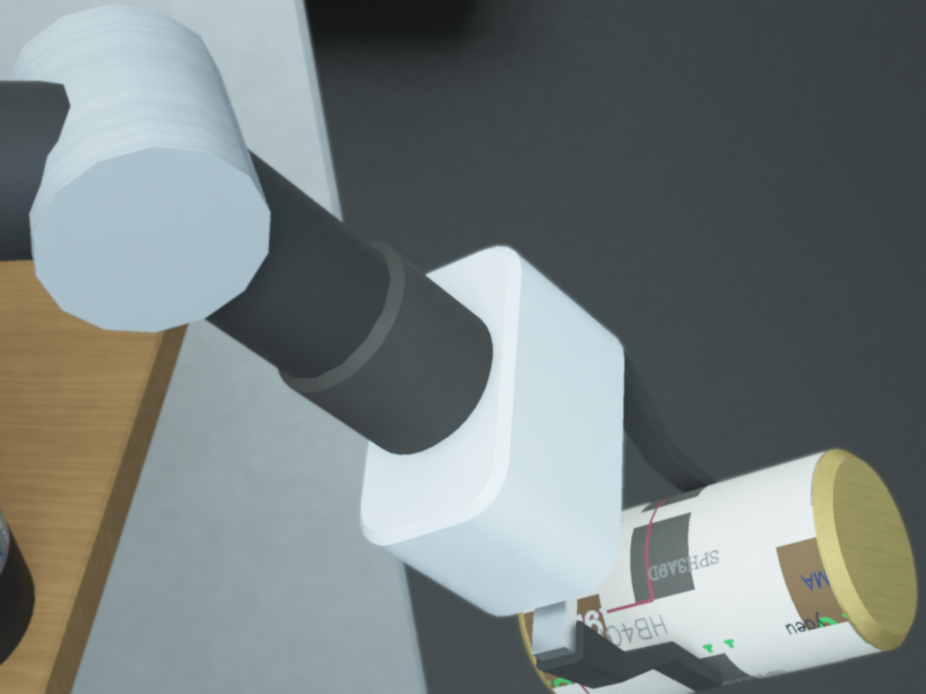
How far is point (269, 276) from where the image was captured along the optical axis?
38.8 cm

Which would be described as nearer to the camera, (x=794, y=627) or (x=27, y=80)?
(x=27, y=80)

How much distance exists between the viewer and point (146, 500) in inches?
55.42

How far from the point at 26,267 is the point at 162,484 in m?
0.574

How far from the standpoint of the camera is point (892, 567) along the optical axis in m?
0.518

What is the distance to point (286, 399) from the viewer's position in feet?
4.225

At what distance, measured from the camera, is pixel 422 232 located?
7.292ft

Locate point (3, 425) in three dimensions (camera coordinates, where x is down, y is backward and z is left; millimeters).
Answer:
(37, -762, 219)

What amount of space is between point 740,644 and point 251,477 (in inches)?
35.36

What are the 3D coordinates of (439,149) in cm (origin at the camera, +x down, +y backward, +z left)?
(-29.0, -234.6, 3.4)

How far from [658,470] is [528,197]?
1726 mm

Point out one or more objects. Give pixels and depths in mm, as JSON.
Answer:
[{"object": "can", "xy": [757, 576], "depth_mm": 500}]

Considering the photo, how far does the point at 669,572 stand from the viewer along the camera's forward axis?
0.519m

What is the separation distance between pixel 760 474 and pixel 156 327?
228mm

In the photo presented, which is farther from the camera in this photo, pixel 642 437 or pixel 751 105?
pixel 751 105

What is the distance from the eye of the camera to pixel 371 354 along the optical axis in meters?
0.409

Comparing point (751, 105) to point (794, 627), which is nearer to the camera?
point (794, 627)

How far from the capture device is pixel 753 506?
50.9 cm
